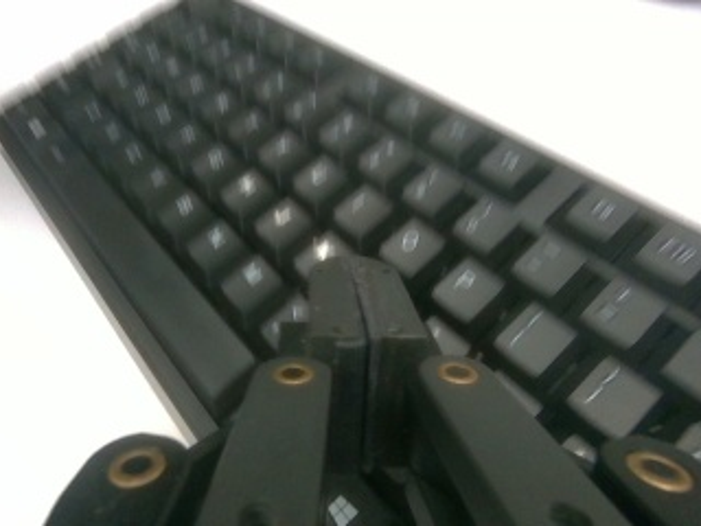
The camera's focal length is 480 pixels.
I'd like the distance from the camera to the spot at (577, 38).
209 mm

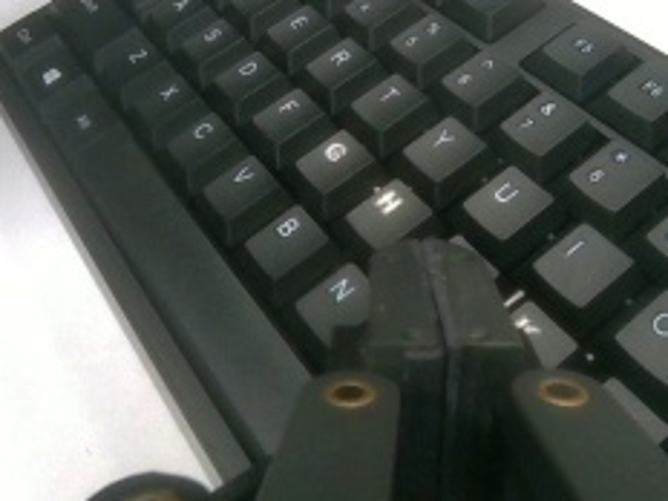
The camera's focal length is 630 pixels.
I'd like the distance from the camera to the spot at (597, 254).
111 mm

